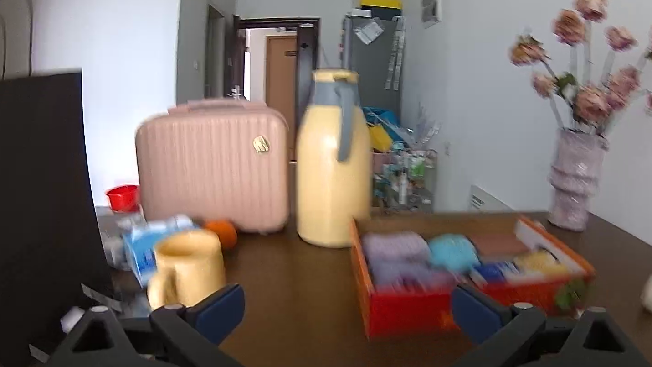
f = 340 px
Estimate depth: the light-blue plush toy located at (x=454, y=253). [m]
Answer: 0.526 metres.
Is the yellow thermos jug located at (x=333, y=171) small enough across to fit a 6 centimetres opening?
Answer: No.
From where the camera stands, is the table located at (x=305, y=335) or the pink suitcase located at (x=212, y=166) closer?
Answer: The table.
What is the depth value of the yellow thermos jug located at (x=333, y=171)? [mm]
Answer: 576 millimetres.
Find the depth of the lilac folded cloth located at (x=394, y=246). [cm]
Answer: 52.6 centimetres.
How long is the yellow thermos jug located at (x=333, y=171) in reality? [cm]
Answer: 31.6 centimetres.
